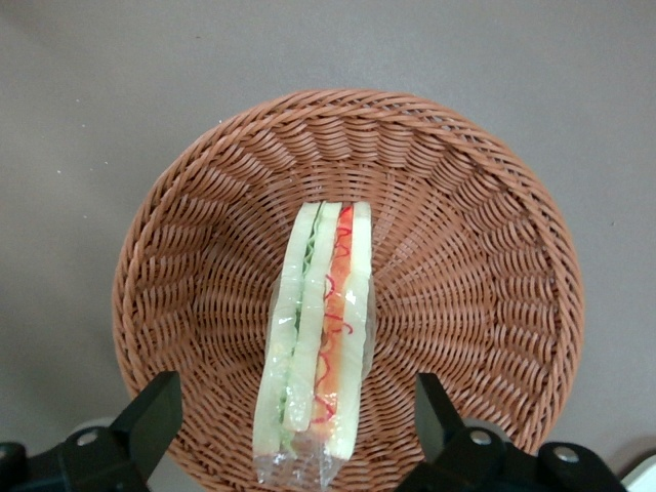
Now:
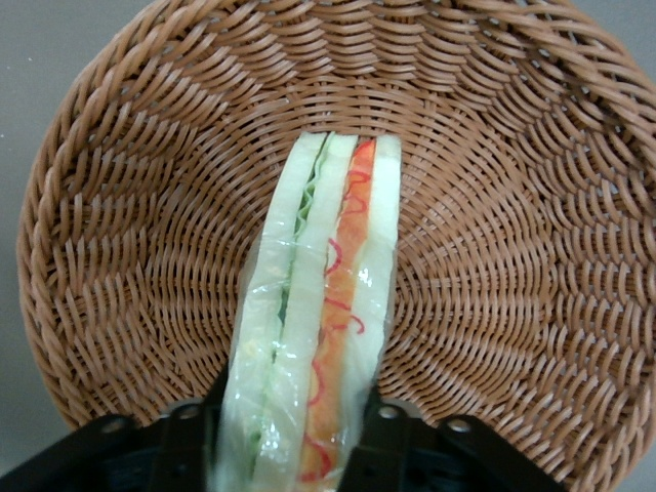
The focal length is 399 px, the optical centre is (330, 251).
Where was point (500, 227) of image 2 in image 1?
[448, 256]
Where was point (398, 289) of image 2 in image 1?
[379, 307]
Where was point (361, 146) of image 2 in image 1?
[344, 209]
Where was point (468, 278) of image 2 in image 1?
[429, 295]
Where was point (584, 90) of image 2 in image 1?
[483, 169]
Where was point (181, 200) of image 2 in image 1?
[219, 254]
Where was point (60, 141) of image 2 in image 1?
[144, 223]
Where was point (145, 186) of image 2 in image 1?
[193, 246]
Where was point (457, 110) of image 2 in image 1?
[409, 178]
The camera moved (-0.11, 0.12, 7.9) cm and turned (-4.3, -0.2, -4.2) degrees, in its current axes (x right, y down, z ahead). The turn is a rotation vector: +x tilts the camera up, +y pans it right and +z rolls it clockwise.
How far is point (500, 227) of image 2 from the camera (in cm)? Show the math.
In image 1: (448, 256)
Lens distortion: small
Corrected for the turn = (448, 256) rotated by (4.3, 0.2, 4.2) degrees = (450, 235)
Disparity in x = 450 - 500 = -50 px
Pixels from centre = 450 - 330 = 120 px
Depth = (focal length * move right - pixels from centre * move ahead) / disparity = (399 * (-0.11) - 120 * 7.9) / (-50) = (-43.89 - 948) / (-50) = -991.89 / (-50) = 19.8 cm
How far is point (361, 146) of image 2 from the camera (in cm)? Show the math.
In image 1: (344, 209)
Lens distortion: small
Corrected for the turn = (344, 209) rotated by (4.3, 0.2, 4.2) degrees = (350, 180)
Disparity in y = 180 - 146 = 34 px
Pixels from centre = 180 - 251 = -71 px
Depth = (focal length * move down - pixels from centre * move ahead) / disparity = (399 * 0.12 - (-71) * 7.9) / 34 = (47.88 - (-560.9)) / 34 = 608.78 / 34 = 17.9 cm
